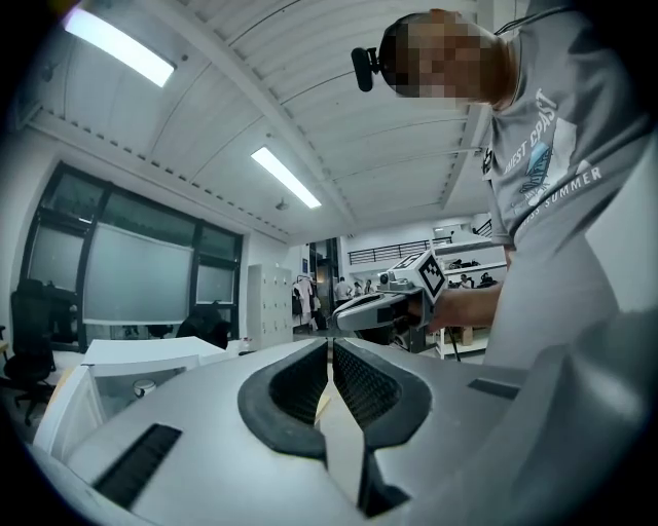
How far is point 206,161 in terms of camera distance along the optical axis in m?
1.542

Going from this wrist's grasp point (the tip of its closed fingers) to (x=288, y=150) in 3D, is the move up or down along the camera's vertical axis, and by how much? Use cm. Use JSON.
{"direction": "up", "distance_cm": 144.3}

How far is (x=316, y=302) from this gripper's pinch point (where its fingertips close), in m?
4.492

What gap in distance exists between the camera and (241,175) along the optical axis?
1.942 meters

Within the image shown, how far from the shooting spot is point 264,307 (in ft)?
8.755

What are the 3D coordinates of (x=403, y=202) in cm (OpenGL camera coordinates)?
(149.2, 121.0, -287.4)

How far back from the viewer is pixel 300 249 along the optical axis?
4.772 meters

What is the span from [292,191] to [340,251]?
3479 mm

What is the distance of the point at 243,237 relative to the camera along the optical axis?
318.8 centimetres

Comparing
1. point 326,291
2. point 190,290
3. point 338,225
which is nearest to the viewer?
point 190,290

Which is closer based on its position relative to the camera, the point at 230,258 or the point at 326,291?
the point at 230,258

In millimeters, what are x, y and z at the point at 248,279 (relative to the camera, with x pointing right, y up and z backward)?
(-1604, -350, -2828)

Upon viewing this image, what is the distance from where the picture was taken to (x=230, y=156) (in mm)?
1578

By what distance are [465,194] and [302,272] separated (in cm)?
453.2

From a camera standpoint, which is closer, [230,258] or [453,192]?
[453,192]

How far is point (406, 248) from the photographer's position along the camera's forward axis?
15.794ft

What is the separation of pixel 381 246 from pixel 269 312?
3.905m

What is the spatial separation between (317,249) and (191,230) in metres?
3.447

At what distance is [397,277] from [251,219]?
11.476 ft

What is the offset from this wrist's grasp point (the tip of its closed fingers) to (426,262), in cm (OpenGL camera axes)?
(14.1, 5.3, -10.9)

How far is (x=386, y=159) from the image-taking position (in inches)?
72.21

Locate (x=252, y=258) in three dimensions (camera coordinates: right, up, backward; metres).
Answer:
(-1.649, 0.081, -3.090)

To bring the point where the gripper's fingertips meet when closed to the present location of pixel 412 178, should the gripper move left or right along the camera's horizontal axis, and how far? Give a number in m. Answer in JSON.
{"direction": "right", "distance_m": 1.325}

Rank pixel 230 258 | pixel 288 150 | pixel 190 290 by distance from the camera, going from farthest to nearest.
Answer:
1. pixel 230 258
2. pixel 190 290
3. pixel 288 150

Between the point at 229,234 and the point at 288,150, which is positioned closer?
the point at 288,150

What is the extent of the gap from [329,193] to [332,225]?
144.5 centimetres

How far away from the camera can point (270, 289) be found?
2.881 metres
